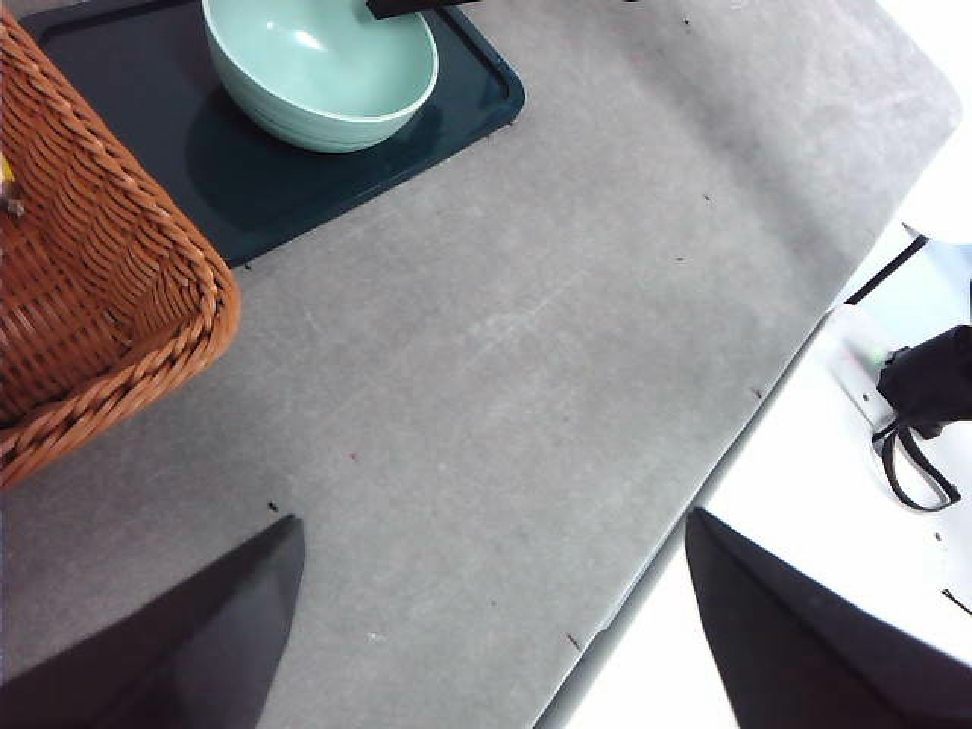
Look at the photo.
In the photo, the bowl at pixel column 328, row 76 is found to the left of the gripper.
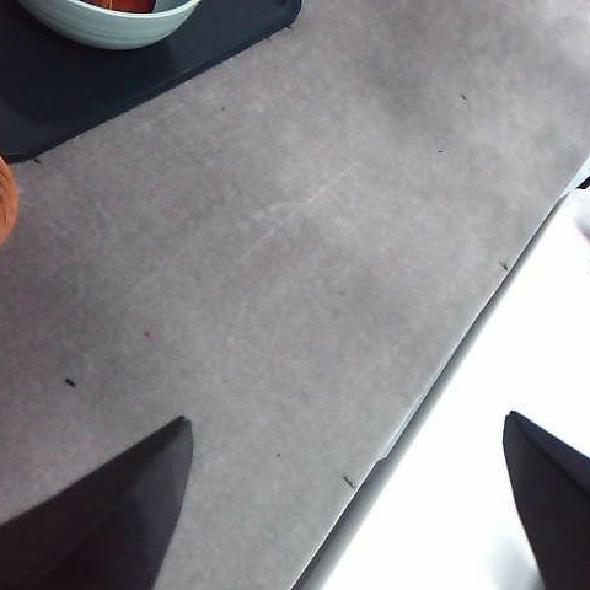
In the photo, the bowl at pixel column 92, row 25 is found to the left of the gripper.
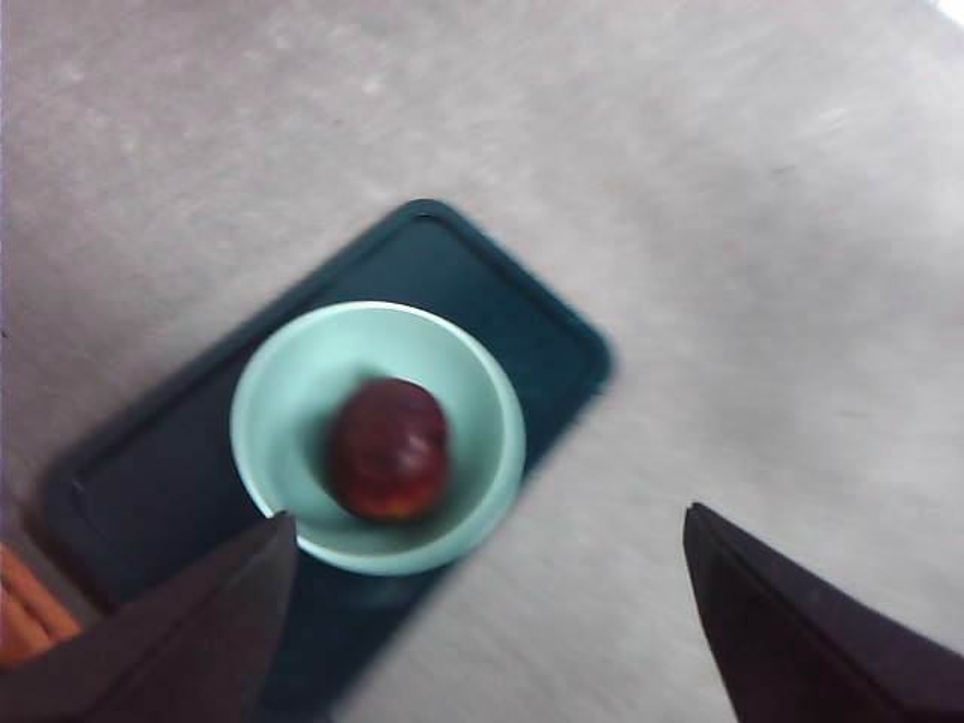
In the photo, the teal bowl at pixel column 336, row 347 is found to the left of the gripper.
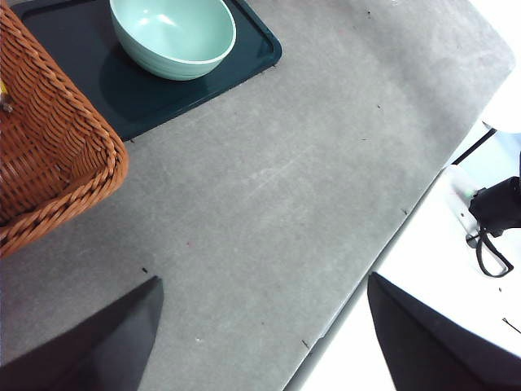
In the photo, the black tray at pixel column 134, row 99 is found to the left of the gripper.
